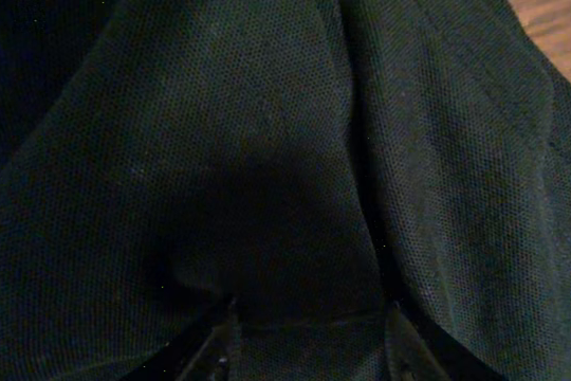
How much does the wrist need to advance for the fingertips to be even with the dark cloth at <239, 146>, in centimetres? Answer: 1.4 cm
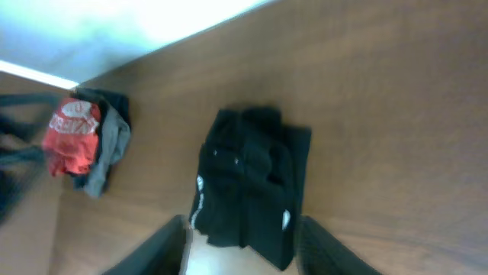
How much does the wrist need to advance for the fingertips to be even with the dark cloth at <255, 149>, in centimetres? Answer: 25.0 cm
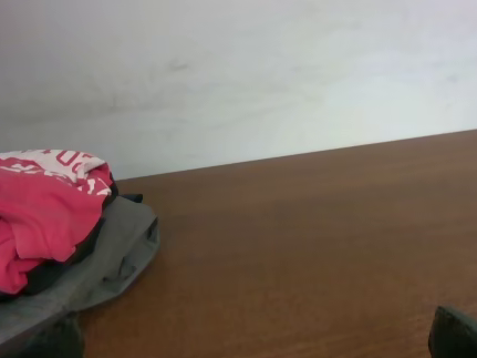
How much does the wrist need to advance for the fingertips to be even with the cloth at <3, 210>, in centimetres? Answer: 18.7 cm
